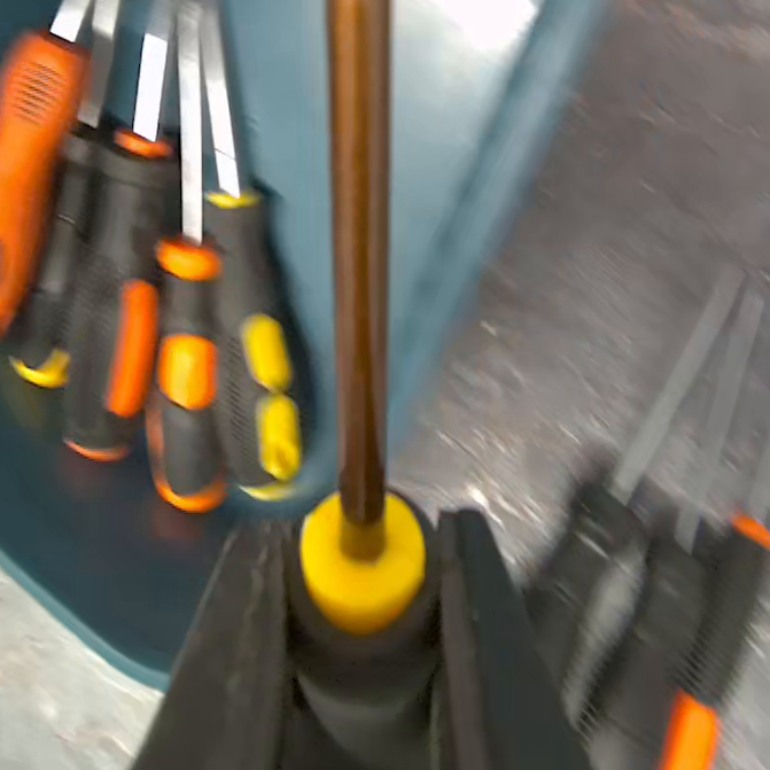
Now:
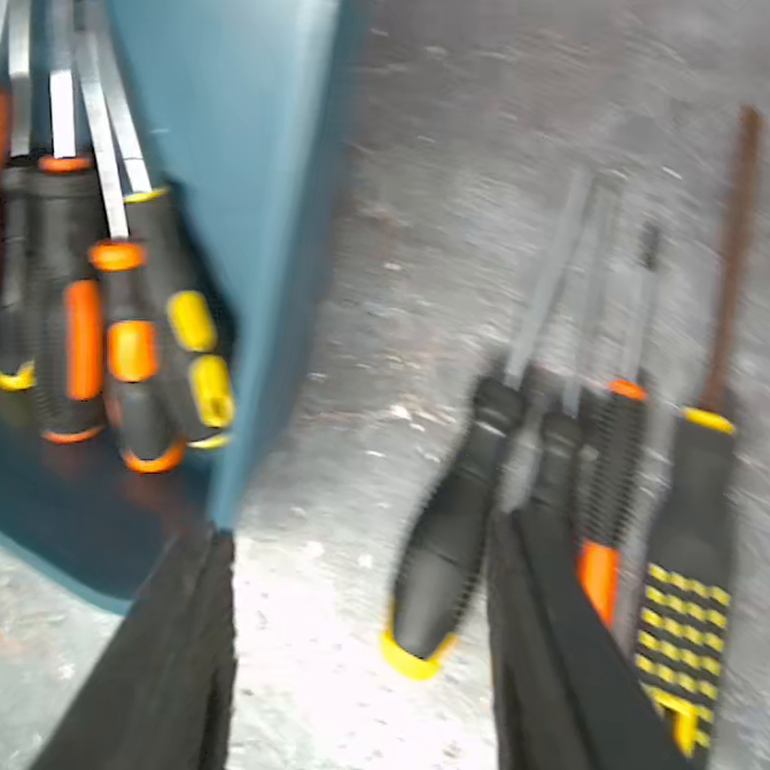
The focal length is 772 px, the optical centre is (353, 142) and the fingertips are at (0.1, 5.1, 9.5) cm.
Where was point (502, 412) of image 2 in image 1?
[606, 527]
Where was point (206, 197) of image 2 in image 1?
[297, 212]
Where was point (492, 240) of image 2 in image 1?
[609, 322]
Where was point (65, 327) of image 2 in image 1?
[114, 330]
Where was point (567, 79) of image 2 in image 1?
[719, 159]
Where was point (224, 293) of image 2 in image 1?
[303, 325]
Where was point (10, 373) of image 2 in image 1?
[36, 366]
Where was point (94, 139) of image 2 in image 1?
[183, 123]
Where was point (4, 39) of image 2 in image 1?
out of view
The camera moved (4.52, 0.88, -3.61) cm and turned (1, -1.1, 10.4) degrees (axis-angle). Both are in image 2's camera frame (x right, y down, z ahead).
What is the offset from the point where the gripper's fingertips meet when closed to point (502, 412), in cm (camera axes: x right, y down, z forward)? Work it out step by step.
Match in image 1: (606, 527)
Lens distortion: small
Corrected for the turn = (606, 527) rotated by (-1, 1.1, -10.4) degrees = (692, 492)
Disparity in x = 692 − 502 = 190 px
Pixels from centre = 692 − 353 = 339 px
Depth = (focal length × move right − pixels from centre × move ahead) ÷ disparity = (772 × 4.52 − 339 × (-3.61)) ÷ 190 = (3489.44 − (-1223.79)) ÷ 190 = 4713.23 ÷ 190 = 24.8 cm
Right of the camera ≈ 4.8 cm
Down from the camera ≈ 8.1 cm
From the fingertips = (right, down, depth) − fingertips = (4.8, 8.1, 24.8) − (0.1, 5.1, 9.5) = (4.7, 3.0, 15.3) cm
Between the fingers? no
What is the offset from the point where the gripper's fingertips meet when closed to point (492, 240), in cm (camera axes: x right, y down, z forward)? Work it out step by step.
Match in image 1: (609, 322)
Lens distortion: small
Corrected for the turn = (609, 322) rotated by (-1, 1.1, -10.4) degrees = (656, 286)
Disparity in x = 656 − 492 = 164 px
Pixels from centre = 656 − 353 = 303 px
Depth = (focal length × move right − pixels from centre × move ahead) ÷ disparity = (772 × 4.52 − 303 × (-3.61)) ÷ 164 = (3489.44 − (-1093.83)) ÷ 164 = 4583.27 ÷ 164 = 27.9 cm
Right of the camera ≈ 5.1 cm
Down from the camera ≈ 3.3 cm
From the fingertips = (right, down, depth) − fingertips = (5.1, 3.3, 27.9) − (0.1, 5.1, 9.5) = (5.0, -1.8, 18.4) cm
Between the fingers? no
